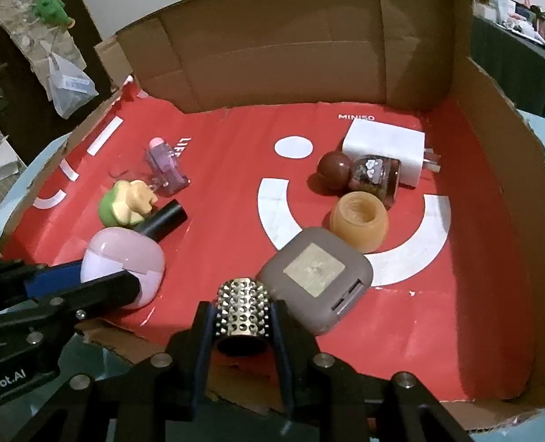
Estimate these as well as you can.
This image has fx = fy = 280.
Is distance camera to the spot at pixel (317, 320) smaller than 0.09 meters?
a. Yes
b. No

b. No

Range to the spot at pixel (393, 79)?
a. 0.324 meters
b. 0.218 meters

b. 0.218 meters

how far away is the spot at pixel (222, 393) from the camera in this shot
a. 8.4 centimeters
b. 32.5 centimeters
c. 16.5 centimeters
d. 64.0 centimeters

a. 8.4 centimeters

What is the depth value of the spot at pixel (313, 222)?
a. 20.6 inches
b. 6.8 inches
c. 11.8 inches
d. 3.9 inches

b. 6.8 inches

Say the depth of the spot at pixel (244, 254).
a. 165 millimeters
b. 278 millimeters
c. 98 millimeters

a. 165 millimeters

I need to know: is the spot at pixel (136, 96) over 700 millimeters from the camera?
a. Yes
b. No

b. No

